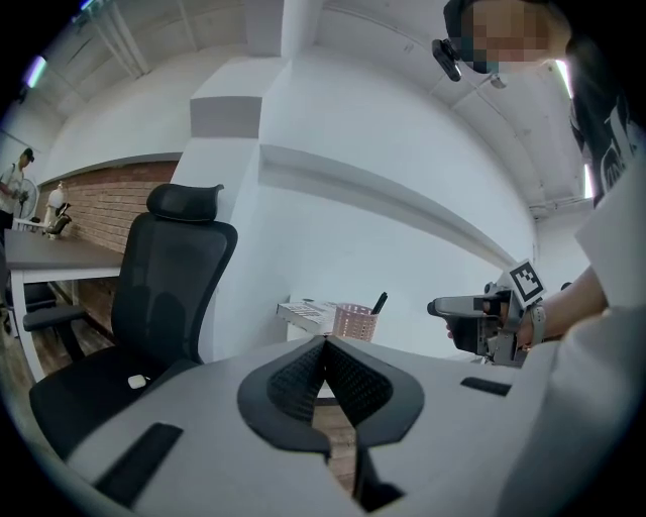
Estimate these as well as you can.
(1) Where along the depth axis is the surface at (x=360, y=156), counting from the camera?
Solution: 74.3 centimetres
(2) Where along the depth axis is the surface at (x=438, y=341), counting from the camera?
Solution: 101.7 centimetres
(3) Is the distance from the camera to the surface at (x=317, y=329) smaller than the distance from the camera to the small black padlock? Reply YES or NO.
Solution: No small black padlock in this image
